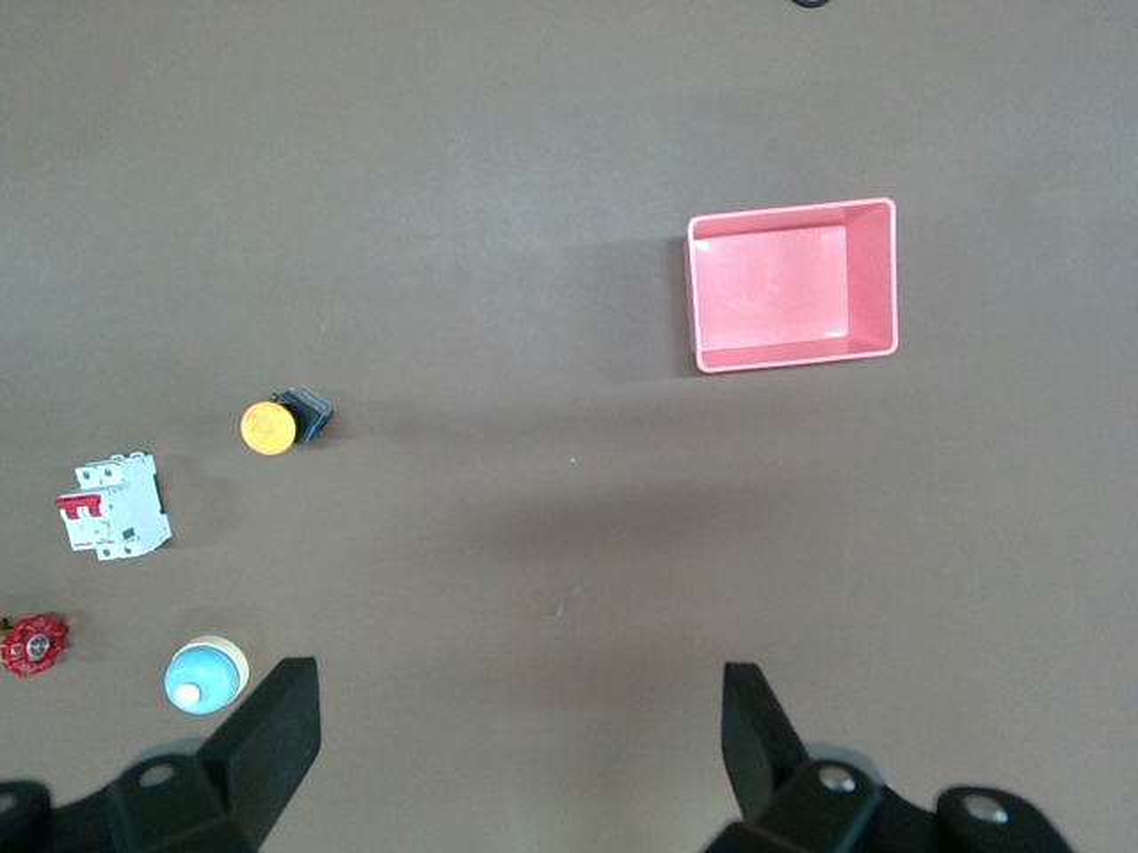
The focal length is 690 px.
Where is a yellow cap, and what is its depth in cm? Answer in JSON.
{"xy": [267, 422], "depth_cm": 49.2}
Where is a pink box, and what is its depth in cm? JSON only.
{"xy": [792, 285], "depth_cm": 55.1}
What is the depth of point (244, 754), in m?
0.115
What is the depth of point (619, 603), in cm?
59.9
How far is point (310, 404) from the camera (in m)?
0.552
